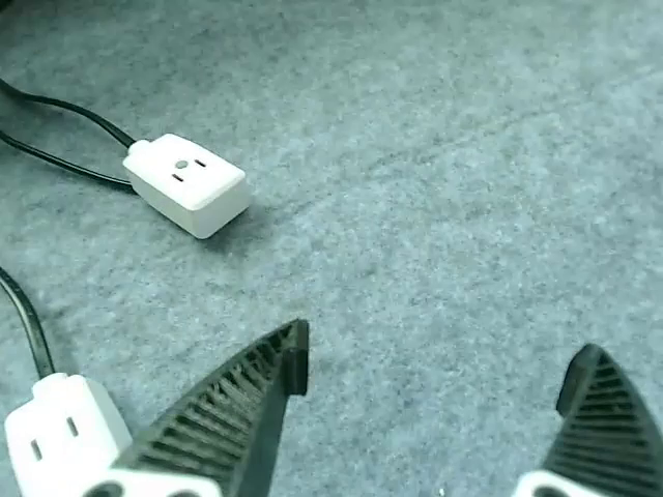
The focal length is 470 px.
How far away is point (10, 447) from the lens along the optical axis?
0.147 m

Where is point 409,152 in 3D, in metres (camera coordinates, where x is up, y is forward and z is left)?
(0.045, 0.216, -0.031)

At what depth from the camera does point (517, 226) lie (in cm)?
19.3

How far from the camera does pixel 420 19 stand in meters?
0.261

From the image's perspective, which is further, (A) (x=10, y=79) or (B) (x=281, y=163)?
(A) (x=10, y=79)

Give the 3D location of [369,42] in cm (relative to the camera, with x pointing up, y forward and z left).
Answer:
(11.3, 25.6, -1.4)

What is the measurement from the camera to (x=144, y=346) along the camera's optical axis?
18.2cm

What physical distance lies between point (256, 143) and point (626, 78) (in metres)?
0.182

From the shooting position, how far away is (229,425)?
8.5 cm

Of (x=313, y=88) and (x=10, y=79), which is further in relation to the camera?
(x=10, y=79)

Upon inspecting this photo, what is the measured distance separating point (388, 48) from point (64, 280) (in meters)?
0.195

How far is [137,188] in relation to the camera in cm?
20.5

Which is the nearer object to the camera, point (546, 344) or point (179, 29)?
point (546, 344)

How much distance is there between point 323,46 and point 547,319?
0.183 metres

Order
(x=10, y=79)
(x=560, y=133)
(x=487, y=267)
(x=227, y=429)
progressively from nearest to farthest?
(x=227, y=429)
(x=487, y=267)
(x=560, y=133)
(x=10, y=79)

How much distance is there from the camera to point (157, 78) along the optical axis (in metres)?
0.258

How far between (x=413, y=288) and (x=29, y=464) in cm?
14.1

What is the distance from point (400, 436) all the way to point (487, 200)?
10.3 centimetres

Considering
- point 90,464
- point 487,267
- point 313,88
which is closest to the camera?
point 90,464

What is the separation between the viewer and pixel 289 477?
0.156 m

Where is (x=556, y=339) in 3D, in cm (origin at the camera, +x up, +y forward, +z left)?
(-3.3, 17.0, -7.7)

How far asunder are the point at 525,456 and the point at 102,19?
1.074 ft

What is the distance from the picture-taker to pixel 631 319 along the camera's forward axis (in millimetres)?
171
